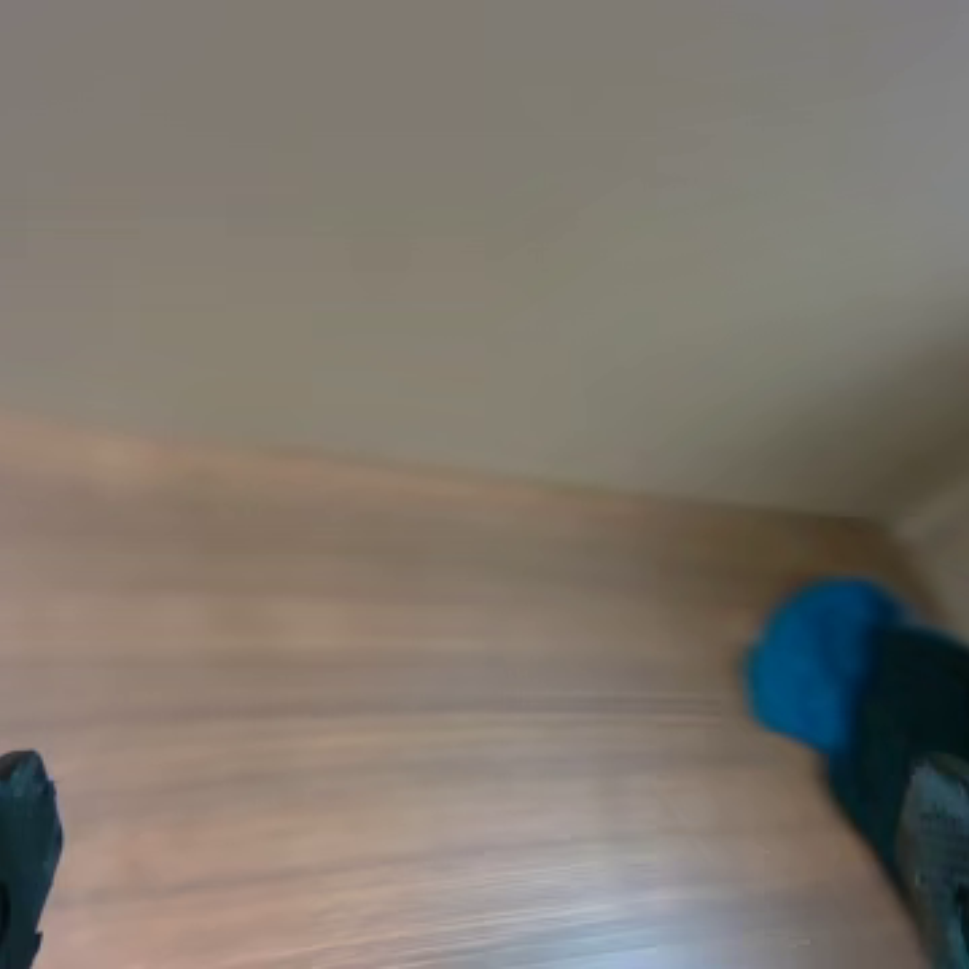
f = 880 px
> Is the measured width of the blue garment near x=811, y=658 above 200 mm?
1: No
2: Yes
1
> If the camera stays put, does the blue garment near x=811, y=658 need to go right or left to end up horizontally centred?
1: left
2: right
1
